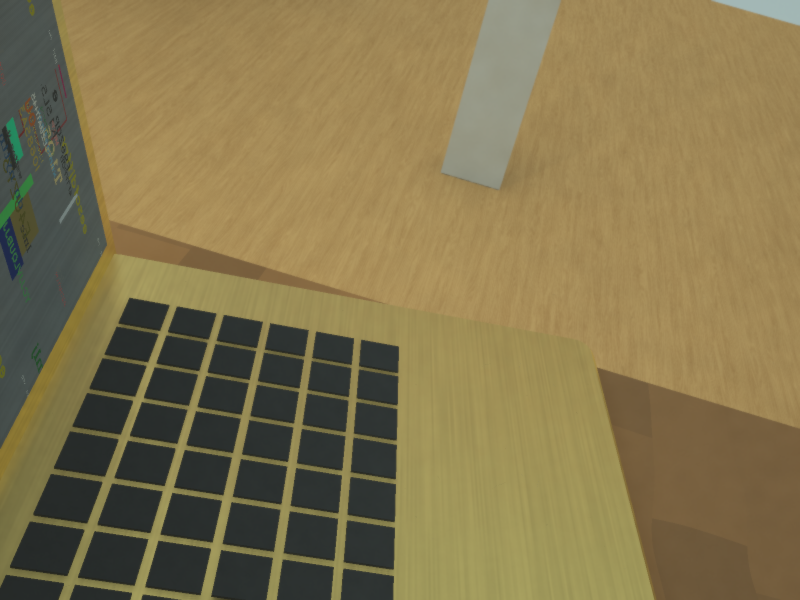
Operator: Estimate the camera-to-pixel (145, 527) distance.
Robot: 0.27 m
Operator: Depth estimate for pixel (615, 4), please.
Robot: 3.58 m
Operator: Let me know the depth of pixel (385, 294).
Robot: 1.62 m
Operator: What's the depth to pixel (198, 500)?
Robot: 0.28 m
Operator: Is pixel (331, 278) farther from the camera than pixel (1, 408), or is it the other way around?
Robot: pixel (331, 278)
